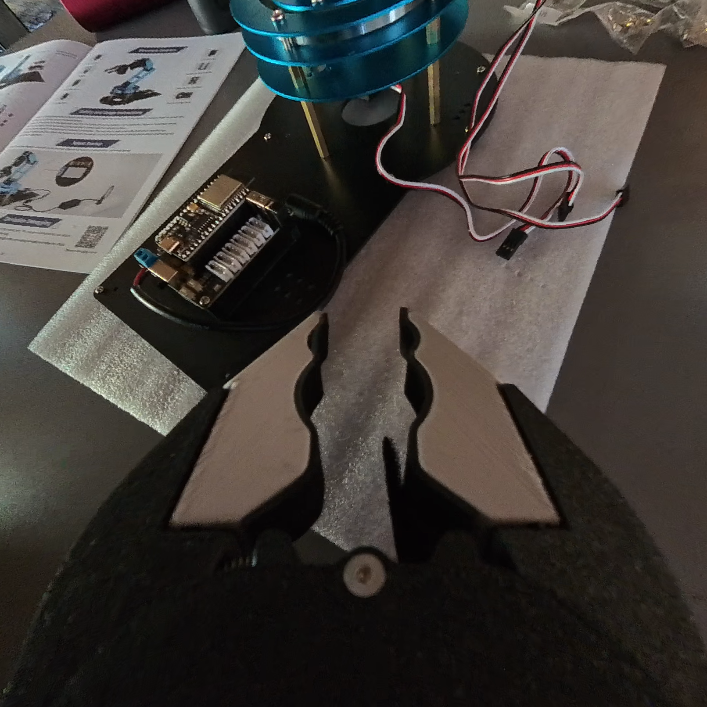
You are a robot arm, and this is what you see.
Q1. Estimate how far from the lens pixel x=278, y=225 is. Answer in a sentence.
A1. I'd estimate 7 inches.

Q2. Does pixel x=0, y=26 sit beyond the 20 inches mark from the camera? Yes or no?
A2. yes

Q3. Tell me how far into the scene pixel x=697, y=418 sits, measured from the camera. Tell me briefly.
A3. Around 5 inches.

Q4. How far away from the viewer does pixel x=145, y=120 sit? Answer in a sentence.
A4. I'd estimate 12 inches.

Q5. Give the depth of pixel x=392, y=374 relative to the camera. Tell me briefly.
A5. Maybe 6 inches.

